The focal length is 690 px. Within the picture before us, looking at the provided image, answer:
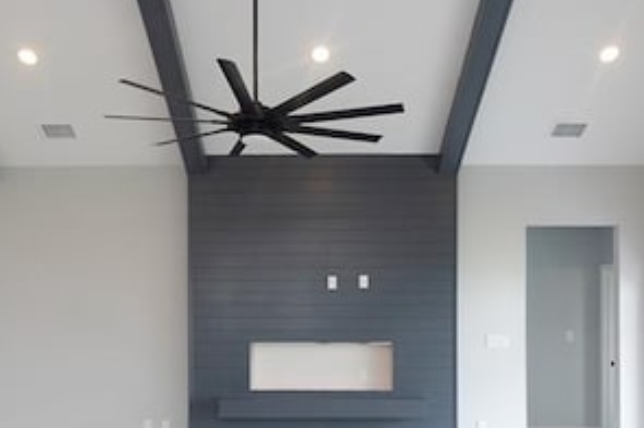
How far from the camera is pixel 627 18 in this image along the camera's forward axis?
18.8ft

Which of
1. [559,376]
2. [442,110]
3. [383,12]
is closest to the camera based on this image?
[383,12]

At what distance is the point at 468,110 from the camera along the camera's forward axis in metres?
6.27

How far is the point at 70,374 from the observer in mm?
6858

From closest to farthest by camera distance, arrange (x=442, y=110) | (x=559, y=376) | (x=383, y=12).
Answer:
(x=383, y=12) < (x=442, y=110) < (x=559, y=376)

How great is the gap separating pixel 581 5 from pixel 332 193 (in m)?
2.75

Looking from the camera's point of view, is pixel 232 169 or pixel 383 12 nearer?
pixel 383 12

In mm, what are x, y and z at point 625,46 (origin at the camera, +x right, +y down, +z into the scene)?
(2480, -1330, 5995)

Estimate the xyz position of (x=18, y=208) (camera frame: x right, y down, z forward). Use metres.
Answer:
(-3.16, -0.04, 7.12)

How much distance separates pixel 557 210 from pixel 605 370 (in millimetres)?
2237

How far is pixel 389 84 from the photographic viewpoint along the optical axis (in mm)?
6257

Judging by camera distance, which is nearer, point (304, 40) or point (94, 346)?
point (304, 40)

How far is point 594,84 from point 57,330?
5.65 metres

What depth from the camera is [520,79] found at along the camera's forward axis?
20.6 ft

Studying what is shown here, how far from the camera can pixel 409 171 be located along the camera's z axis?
7.13m

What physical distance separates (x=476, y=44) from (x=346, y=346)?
3112mm

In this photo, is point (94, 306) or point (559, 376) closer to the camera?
point (94, 306)

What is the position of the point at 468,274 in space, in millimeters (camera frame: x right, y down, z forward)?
(1501, 643, 7136)

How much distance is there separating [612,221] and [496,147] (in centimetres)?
148

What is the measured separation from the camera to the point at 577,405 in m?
8.22

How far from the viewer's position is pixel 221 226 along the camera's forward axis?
6.99 meters

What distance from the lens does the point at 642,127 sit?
6862 mm

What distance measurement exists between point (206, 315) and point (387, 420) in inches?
82.7
